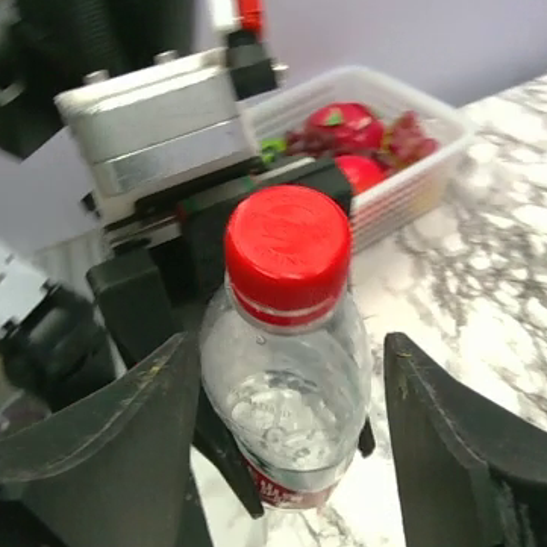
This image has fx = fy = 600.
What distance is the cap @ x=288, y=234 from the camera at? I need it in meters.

approximately 0.141 meters

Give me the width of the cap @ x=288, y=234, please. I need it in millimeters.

approximately 29 millimeters

